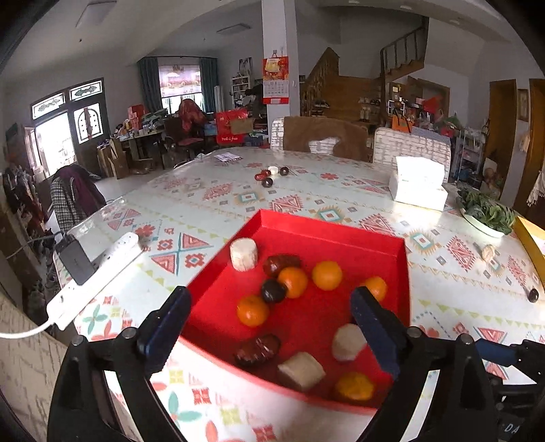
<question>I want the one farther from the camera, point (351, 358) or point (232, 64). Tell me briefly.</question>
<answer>Point (232, 64), by depth.</answer>
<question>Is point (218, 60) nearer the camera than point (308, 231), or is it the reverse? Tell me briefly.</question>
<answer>Point (308, 231), I think.</answer>
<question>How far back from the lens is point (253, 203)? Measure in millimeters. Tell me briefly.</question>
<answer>Depth: 432 millimeters.</answer>
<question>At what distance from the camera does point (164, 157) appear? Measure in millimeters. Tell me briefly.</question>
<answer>About 3141 millimeters.</answer>
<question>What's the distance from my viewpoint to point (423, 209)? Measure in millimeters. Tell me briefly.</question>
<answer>Around 389 millimeters.</answer>
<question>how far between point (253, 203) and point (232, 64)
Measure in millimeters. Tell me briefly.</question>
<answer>They're about 6977 millimeters apart.</answer>
